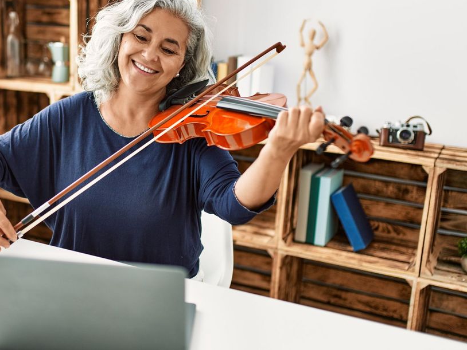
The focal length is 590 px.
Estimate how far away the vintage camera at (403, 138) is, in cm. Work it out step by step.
Edge pixels: (379, 130), (427, 134)
Physical span ≈ 18.2 cm
Span in the image = √((427 − 379)² + (134 − 130)²) = 48 px
Distance = focal length × physical span / span in the image = 590 × 18.2 / 48 = 223.7 cm
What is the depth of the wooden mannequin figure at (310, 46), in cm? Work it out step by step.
Edge pixels: (311, 20), (308, 104)
Physical span ≈ 34.6 cm
Span in the image = √((311 − 308)² + (104 − 20)²) = 84 px
Distance = focal length × physical span / span in the image = 590 × 34.6 / 84 = 243.0 cm
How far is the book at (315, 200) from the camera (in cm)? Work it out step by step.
Edge pixels: (322, 166), (309, 244)
Physical span ≈ 32.4 cm
Span in the image = √((322 − 309)² + (244 − 166)²) = 79 px
Distance = focal length × physical span / span in the image = 590 × 32.4 / 79 = 242.0 cm
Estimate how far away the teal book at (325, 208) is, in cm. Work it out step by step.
Edge pixels: (328, 168), (324, 246)
Physical span ≈ 31.5 cm
Span in the image = √((328 − 324)² + (246 − 168)²) = 78 px
Distance = focal length × physical span / span in the image = 590 × 31.5 / 78 = 238.3 cm
